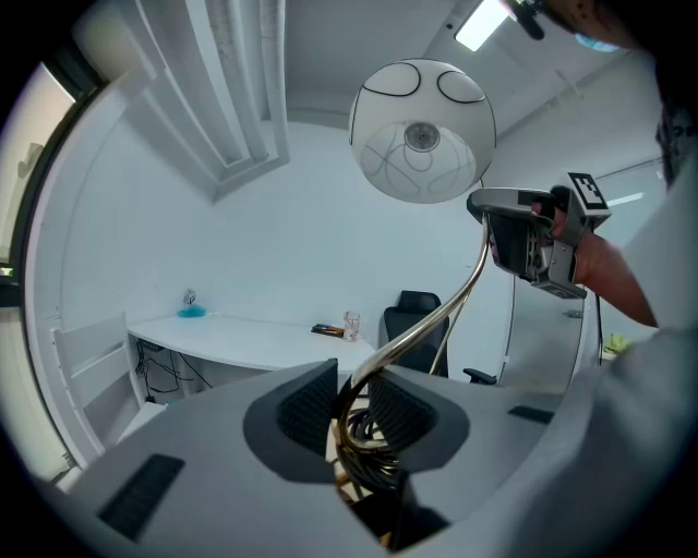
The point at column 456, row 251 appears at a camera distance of 1286 millimeters.
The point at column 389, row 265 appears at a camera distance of 1163 millimeters.
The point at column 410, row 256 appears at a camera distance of 1198 millimeters.
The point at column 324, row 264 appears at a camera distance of 1079 millimeters.
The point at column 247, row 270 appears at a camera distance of 983 millimeters.
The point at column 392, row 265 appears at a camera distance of 1167 millimeters.
